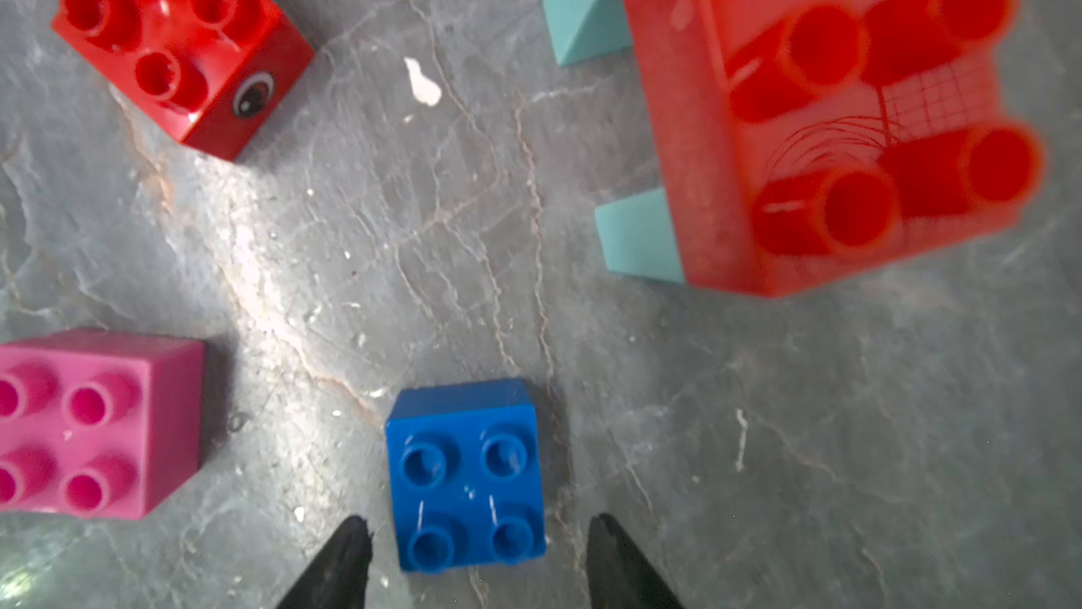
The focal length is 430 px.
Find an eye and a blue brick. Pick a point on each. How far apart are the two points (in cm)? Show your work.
Eye: pixel (253, 96), depth ≈ 9.3 cm
Blue brick: pixel (467, 476), depth ≈ 9.0 cm
Offset in the image plane ≈ 8.8 cm
Depth offset = 9.3 - 9.0 = 0.3 cm
Distance = √(offset in the image plane² + depth offset²) = √(8.8² + 0.3²) = 8.8 cm
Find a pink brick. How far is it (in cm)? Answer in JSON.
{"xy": [91, 426], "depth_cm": 8.3}
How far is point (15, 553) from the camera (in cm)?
10.8
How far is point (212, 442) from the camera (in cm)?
10.7
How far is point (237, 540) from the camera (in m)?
0.109
